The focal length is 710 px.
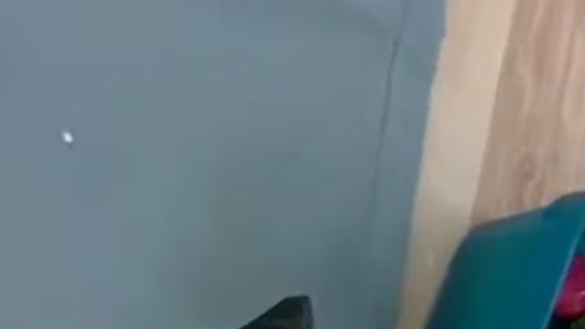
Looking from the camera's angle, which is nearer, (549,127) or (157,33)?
(157,33)

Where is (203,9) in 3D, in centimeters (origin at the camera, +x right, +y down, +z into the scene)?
(-2.4, -4.3, 20.7)

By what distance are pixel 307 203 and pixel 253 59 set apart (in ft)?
0.147

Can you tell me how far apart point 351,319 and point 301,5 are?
96 millimetres

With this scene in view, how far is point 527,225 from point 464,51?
68mm

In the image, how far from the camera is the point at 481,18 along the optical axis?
0.775 ft

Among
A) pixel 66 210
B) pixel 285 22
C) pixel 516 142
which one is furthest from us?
pixel 516 142

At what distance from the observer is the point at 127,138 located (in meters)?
0.199

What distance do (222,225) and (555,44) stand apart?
5.32 inches

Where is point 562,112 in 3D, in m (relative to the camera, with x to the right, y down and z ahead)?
(0.097, -0.019, 0.244)

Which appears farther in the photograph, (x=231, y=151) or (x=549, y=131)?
(x=549, y=131)

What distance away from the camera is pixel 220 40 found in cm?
20.8

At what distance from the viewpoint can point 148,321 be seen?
0.645 ft

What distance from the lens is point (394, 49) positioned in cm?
22.5

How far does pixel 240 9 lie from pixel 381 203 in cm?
7.2

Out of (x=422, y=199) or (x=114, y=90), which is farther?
(x=422, y=199)

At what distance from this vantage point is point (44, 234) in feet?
0.626

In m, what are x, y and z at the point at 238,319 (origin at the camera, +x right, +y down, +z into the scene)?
(-0.015, 0.044, 0.204)

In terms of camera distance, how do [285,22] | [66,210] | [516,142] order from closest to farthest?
[66,210]
[285,22]
[516,142]

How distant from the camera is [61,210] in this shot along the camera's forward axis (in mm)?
192

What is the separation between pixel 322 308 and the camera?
0.212 m

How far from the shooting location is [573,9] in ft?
0.815

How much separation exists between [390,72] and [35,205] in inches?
4.31
